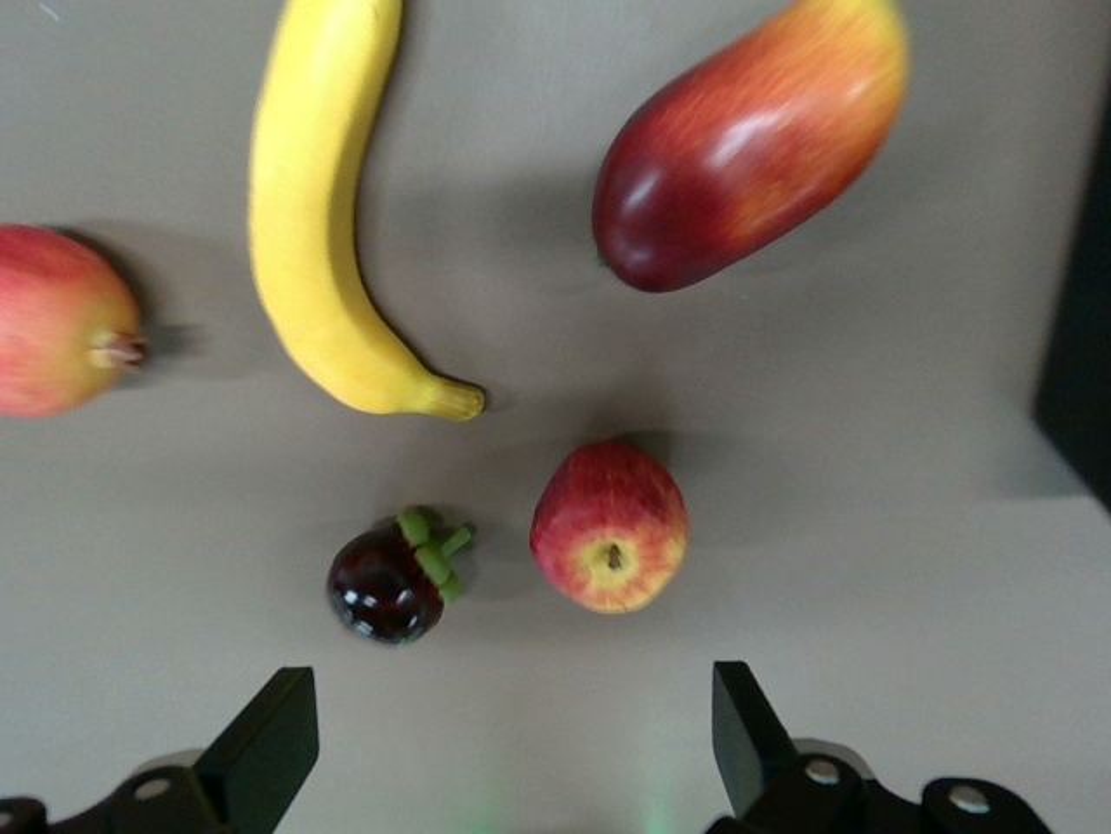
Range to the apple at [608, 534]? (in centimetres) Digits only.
28.7
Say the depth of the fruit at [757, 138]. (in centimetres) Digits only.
21.1
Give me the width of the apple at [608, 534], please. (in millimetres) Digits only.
70
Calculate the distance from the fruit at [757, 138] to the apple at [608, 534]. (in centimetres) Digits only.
16.2
